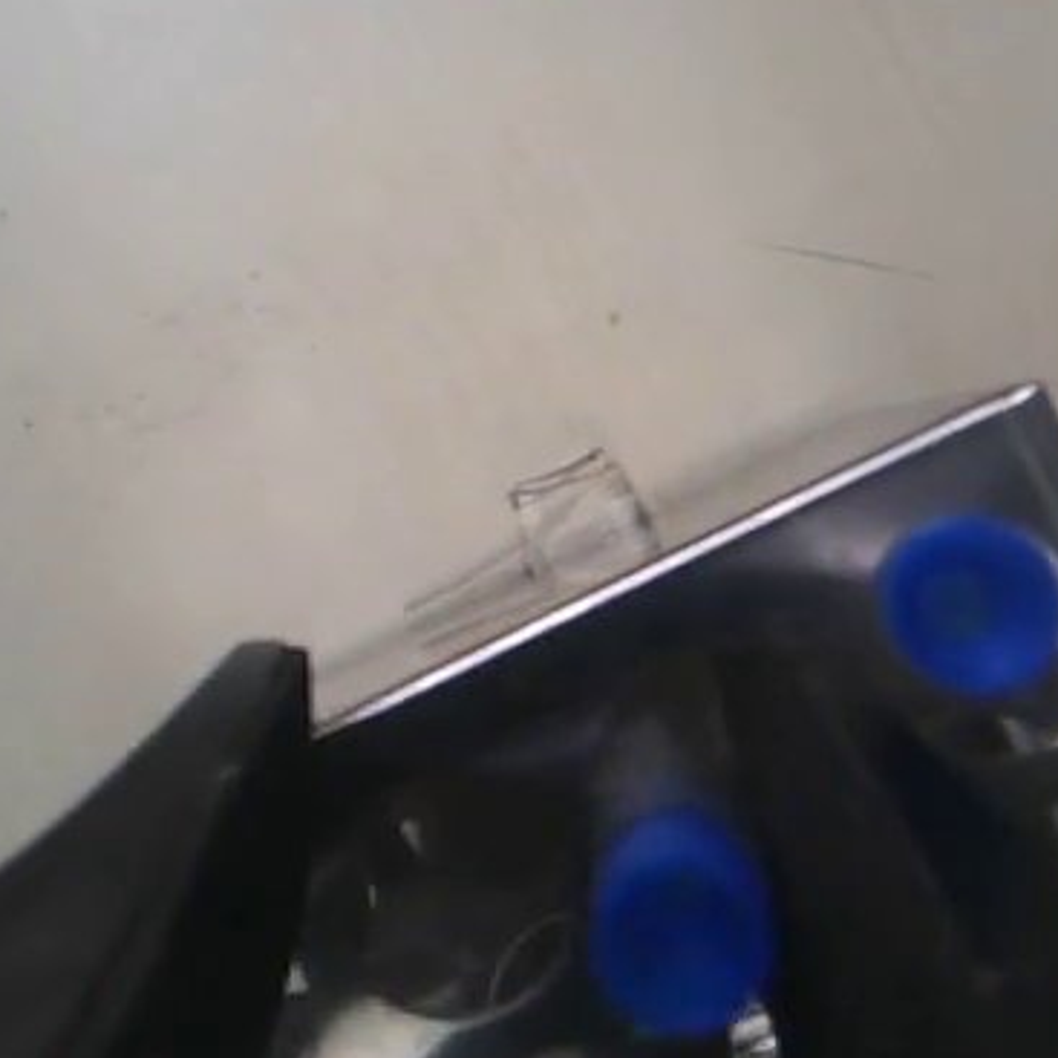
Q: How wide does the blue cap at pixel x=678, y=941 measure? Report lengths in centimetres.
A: about 1.1 cm
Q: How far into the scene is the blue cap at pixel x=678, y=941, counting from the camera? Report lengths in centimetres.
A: about 8.9 cm
